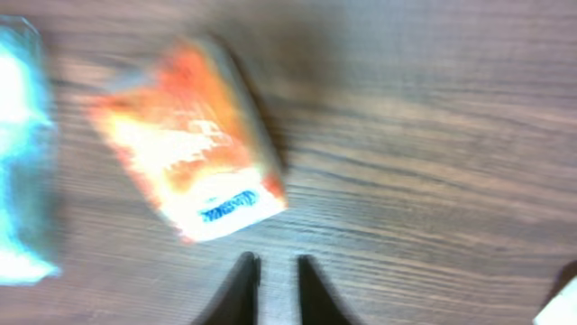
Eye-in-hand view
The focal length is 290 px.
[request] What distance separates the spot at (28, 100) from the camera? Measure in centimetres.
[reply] approximately 12.8cm
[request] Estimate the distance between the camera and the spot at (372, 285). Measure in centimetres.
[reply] approximately 17.5cm
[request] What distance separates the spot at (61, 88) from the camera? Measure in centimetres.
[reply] approximately 15.0cm
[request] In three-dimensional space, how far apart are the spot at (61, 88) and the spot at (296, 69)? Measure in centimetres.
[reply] approximately 12.1cm
